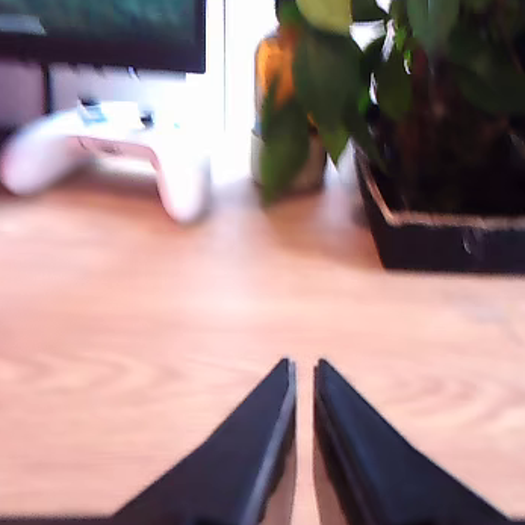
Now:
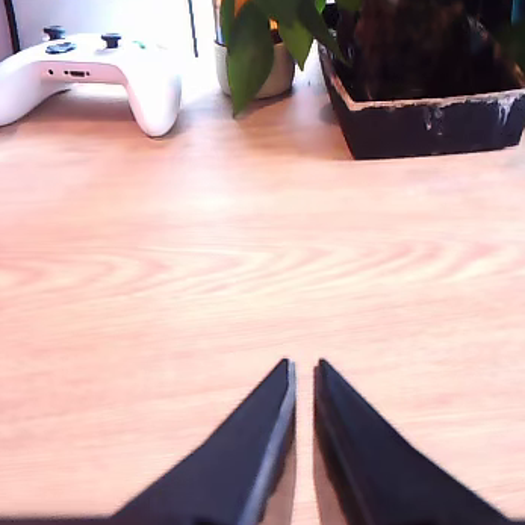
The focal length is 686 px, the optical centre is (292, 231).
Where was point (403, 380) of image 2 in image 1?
out of view
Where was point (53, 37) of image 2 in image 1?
[87, 105]
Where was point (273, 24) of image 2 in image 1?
[311, 120]
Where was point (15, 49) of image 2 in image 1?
[47, 110]
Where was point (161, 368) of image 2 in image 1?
hidden
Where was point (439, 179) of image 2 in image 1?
[474, 304]
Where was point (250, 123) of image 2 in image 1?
[279, 217]
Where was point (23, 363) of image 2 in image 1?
[15, 480]
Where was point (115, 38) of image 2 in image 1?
[151, 116]
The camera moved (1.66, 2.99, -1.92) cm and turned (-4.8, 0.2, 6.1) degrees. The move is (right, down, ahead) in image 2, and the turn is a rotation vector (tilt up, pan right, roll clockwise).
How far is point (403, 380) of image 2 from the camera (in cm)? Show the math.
Match in image 1: out of view, so can't triangulate
Depth ≈ 29.3 cm
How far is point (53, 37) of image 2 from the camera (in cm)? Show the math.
Match in image 1: (87, 105)
Lens distortion: small
With the camera's turn undone = (87, 105) rotated by (4.8, -0.2, -6.1) degrees = (65, 68)
Disparity in y = 68 - 37 = 31 px
Pixels from centre = 68 - 231 = -163 px
Depth = (focal length * move down - pixels from centre * move ahead) / disparity = (686 * 2.99 - (-163) * (-1.92)) / 31 = (2051.14 - 312.96) / 31 = 1738.18 / 31 = 56.1 cm
